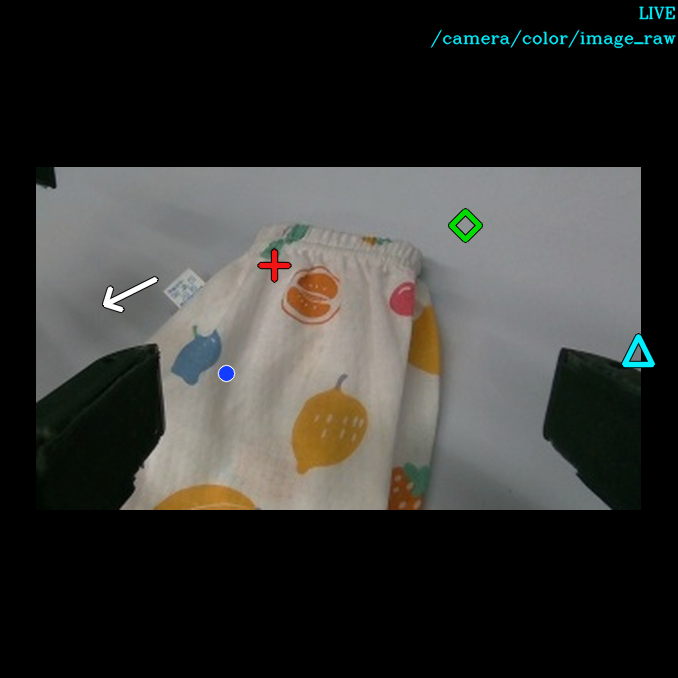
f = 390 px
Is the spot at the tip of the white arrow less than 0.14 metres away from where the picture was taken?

no

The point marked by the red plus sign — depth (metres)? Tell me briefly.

I'd say 0.181 metres.

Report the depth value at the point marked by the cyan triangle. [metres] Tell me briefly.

Its depth is about 0.150 metres.

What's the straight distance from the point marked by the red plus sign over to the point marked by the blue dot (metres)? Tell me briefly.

Roughly 0.054 metres in a straight line.

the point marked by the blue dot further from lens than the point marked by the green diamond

no

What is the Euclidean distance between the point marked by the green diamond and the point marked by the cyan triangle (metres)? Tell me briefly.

approx 0.095 metres

